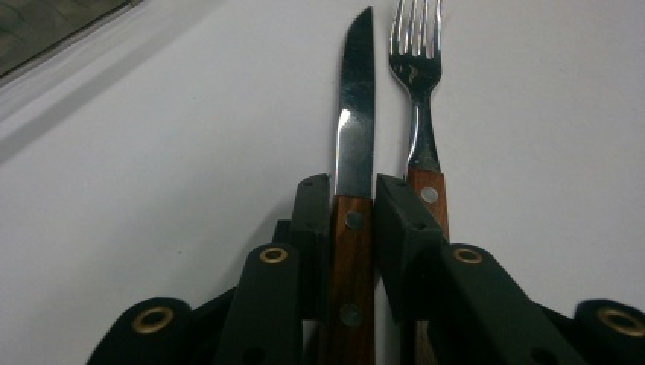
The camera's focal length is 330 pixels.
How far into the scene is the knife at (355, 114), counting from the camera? 0.120 m
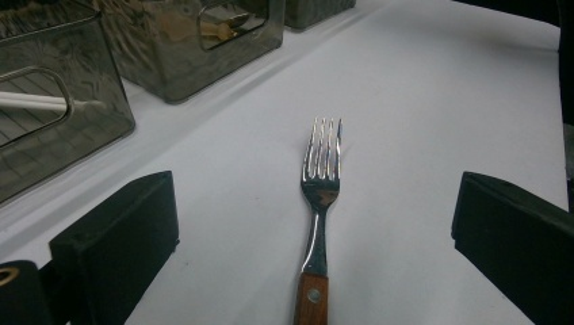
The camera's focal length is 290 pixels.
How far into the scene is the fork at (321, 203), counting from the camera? 0.172 m
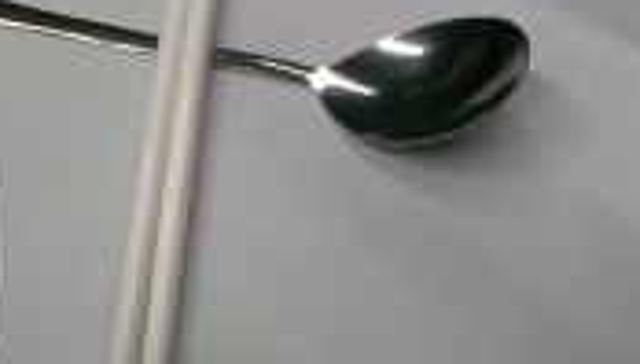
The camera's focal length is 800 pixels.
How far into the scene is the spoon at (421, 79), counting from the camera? 0.172 m
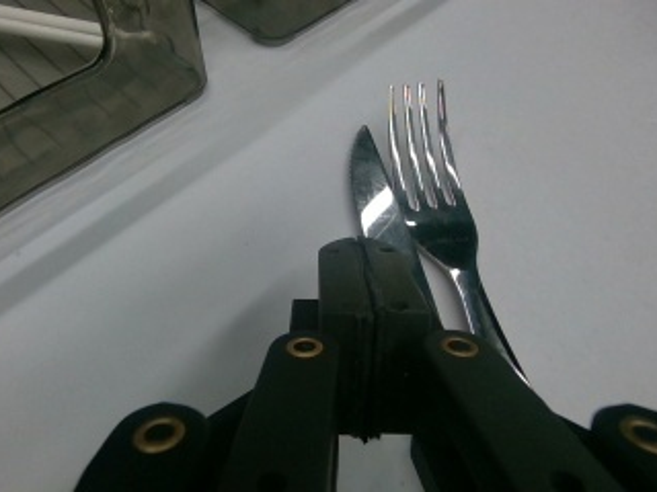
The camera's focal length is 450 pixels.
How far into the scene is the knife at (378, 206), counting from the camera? 0.150 m
